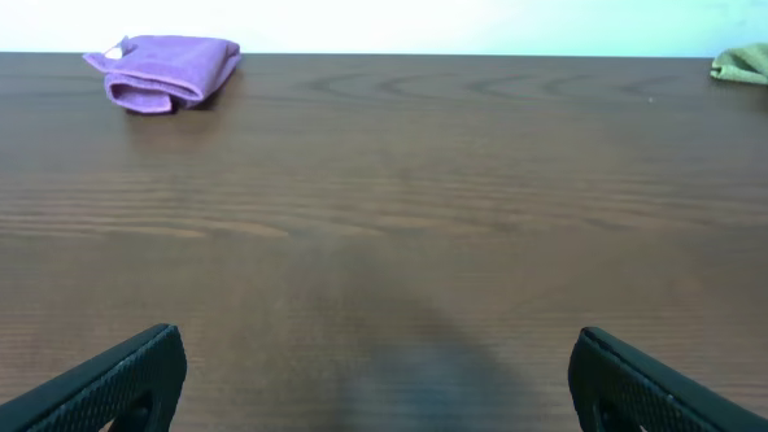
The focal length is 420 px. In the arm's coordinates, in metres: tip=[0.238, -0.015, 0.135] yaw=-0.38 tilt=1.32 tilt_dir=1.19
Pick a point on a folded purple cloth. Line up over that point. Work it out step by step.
Folded purple cloth: at (165, 72)
Spot straight below the gripper: below the picture
Gap right in the picture ≈ -0.217 m
Gap up in the picture ≈ 0.365 m
Picture right, in the arm's axes = (cos(yaw), sin(yaw)) = (cos(-0.38), sin(-0.38)) = (0.929, -0.371)
Picture up, in the arm's axes = (-sin(yaw), cos(yaw)) = (0.371, 0.929)
Move = gap right * picture right + gap up * picture up = -0.217 * (0.929, -0.371) + 0.365 * (0.371, 0.929) = (-0.066, 0.420) m
Goal = tip + move = (0.238, -0.015) + (-0.066, 0.420) = (0.172, 0.405) m
Distance to move = sqrt((-0.066)^2 + 0.420^2) = 0.425 m
Lined up already (within 0.02 m)? 0.425 >= 0.02, so no
